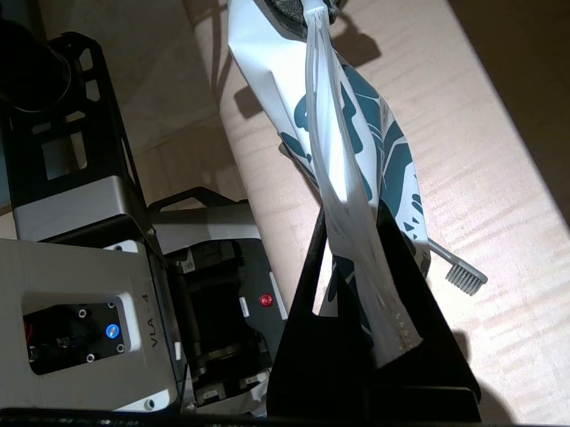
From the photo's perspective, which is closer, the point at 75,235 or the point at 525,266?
the point at 525,266

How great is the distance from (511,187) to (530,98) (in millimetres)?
71

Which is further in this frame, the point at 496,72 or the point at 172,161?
the point at 172,161

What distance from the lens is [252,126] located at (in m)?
0.316

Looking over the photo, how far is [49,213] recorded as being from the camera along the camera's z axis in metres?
0.504

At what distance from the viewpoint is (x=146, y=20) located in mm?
1368

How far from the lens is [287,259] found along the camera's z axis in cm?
28.0

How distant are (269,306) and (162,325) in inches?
14.45

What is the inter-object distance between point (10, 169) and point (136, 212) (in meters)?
0.182

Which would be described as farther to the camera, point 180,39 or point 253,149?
point 180,39

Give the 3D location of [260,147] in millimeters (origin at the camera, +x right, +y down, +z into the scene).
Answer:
(-18, -52, 309)

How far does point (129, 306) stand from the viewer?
43.1 cm

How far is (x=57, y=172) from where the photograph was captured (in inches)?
20.65

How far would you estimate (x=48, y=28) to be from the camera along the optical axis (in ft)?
4.867

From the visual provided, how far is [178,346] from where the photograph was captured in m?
0.471

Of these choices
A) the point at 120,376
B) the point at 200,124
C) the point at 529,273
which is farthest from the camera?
the point at 200,124

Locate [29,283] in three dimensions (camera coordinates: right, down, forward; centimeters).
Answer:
(-19.0, 5.3, 30.7)

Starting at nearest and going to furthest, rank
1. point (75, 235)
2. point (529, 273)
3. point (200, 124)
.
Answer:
1. point (529, 273)
2. point (75, 235)
3. point (200, 124)

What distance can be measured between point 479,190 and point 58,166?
0.509 metres

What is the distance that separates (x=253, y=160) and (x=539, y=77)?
22.7cm

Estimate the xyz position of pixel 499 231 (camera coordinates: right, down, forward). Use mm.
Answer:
(152, 13, 259)

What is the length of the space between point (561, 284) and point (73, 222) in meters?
0.512

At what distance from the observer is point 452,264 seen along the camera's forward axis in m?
0.262
